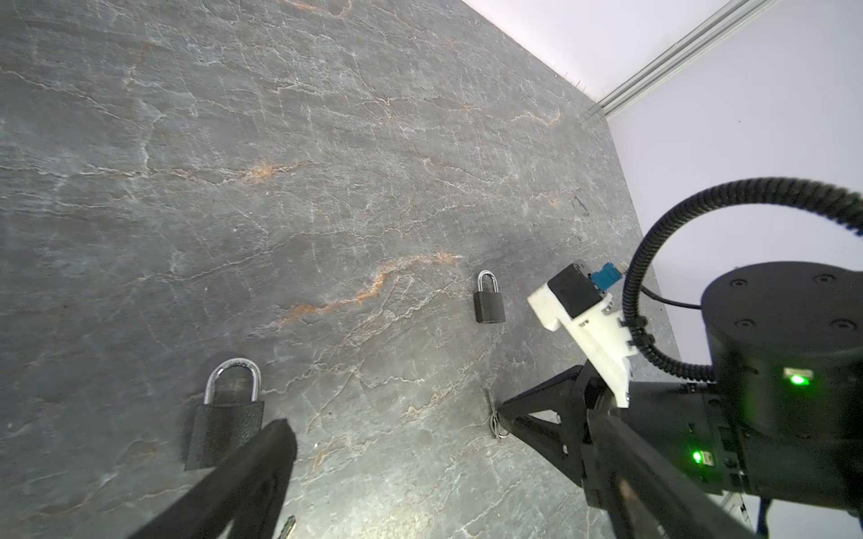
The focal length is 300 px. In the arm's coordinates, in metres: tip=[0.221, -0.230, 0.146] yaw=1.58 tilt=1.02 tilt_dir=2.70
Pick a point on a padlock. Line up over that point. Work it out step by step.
Padlock: at (226, 426)
Where the gripper would land: (311, 424)
Error right in the image ≈ -0.047 m
Error up in the image ≈ 0.001 m
Image right, in the arm's axes = (cos(yaw), sin(yaw)) = (cos(1.58), sin(1.58)) = (-0.009, 1.000)
Image up, in the arm's axes = (-sin(yaw), cos(yaw)) = (-1.000, -0.009)
Move = error right × image right + error up × image up = -0.047 × (-0.009, 1.000) + 0.001 × (-1.000, -0.009) = (-0.001, -0.047) m
Target = tip + move = (0.221, -0.230) + (-0.001, -0.047) = (0.220, -0.277) m
Distance to move = √((-0.001)² + (-0.047)²) = 0.047 m
Lined up to begin with (within 0.02 m)? 0.047 ≥ 0.02, so no
